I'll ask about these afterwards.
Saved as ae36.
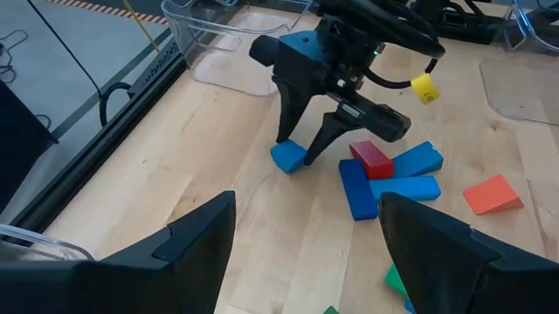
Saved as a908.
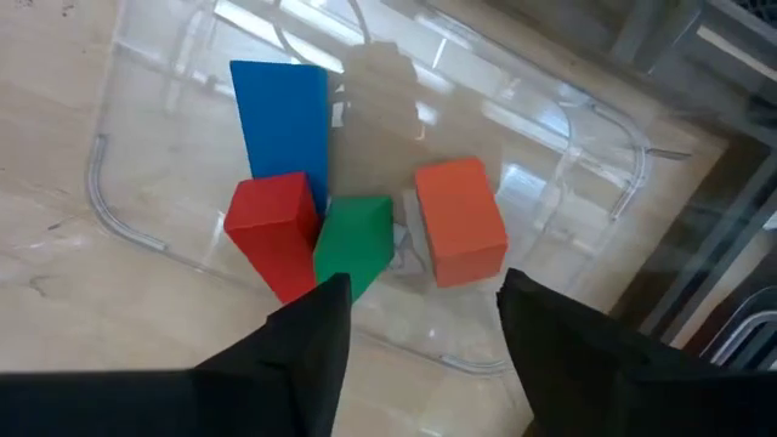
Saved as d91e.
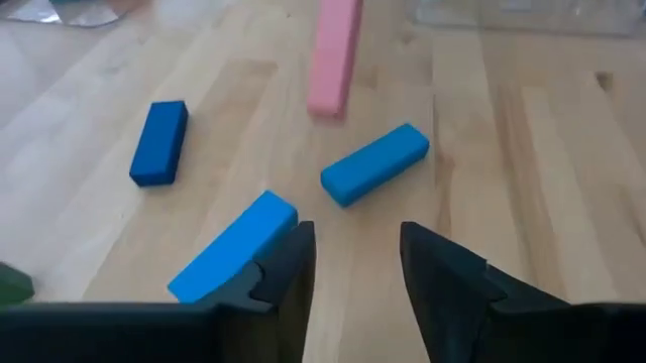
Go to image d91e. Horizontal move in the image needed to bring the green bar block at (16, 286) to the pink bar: right.
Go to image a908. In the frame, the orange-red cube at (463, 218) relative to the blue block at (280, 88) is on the right.
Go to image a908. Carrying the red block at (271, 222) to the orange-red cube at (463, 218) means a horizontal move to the right in the frame.
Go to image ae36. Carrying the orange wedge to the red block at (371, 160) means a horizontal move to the left in the frame.
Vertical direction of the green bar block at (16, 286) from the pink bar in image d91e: down
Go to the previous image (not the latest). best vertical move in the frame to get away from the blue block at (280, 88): down
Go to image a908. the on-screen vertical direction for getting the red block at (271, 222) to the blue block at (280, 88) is up
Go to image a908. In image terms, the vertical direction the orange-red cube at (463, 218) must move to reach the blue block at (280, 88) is up.
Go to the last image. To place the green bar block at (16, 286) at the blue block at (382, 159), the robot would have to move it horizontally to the right in the image.
